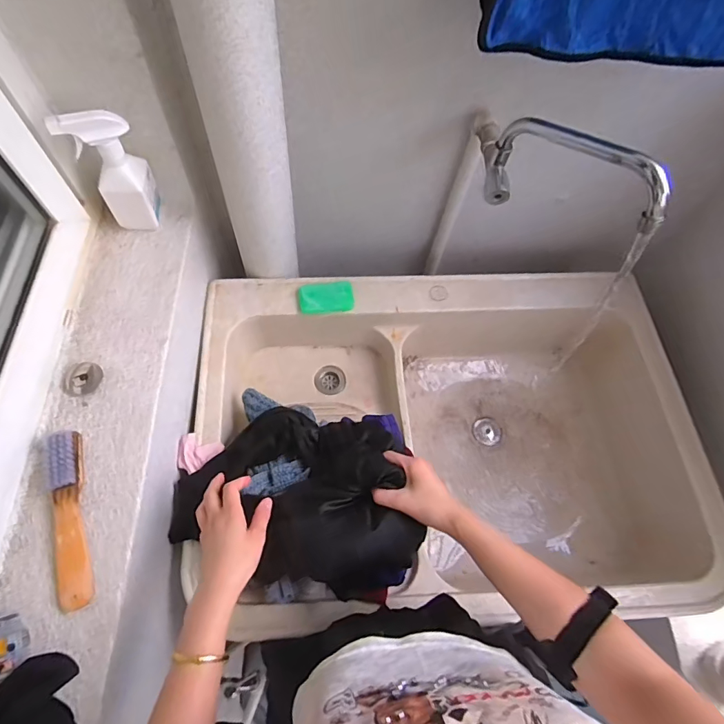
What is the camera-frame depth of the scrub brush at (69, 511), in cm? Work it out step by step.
Edges: (60, 430), (77, 610)
Physical size parallel to the image plane ≈ 21.4 cm
Apparent size = √((77 - 60)² + (610 - 430)²) = 181 px
Focal length ≈ 440 px
Distance from the camera = focal length · physical size / apparent size = 440 · 21.4 / 181 = 52.0 cm
